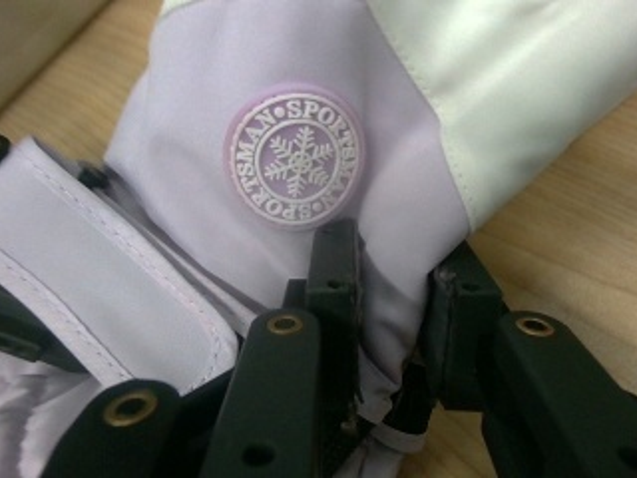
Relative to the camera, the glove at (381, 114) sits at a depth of 88 mm.
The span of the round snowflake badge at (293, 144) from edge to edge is 28 mm.
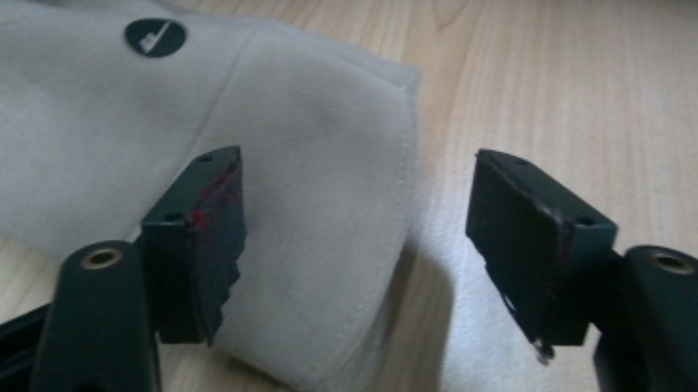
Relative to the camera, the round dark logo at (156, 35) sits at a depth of 103 mm.
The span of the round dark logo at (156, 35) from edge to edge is 14 mm.
